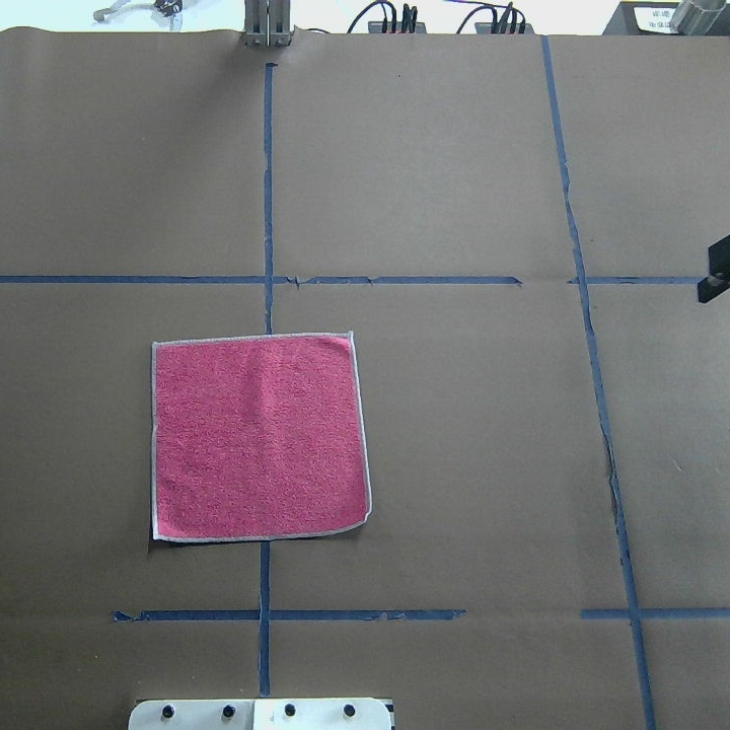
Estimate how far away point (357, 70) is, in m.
1.02
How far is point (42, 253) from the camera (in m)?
0.91
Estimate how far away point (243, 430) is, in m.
0.82
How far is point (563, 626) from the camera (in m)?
0.76
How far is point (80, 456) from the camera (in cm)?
81.7
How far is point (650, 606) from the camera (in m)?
0.76
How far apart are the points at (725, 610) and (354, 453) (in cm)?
42.9
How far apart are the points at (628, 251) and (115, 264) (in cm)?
65.9
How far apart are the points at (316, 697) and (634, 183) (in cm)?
76.0
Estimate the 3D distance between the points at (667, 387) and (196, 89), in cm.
73.4
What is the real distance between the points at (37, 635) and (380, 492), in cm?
39.8
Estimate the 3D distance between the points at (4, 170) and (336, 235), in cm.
45.0
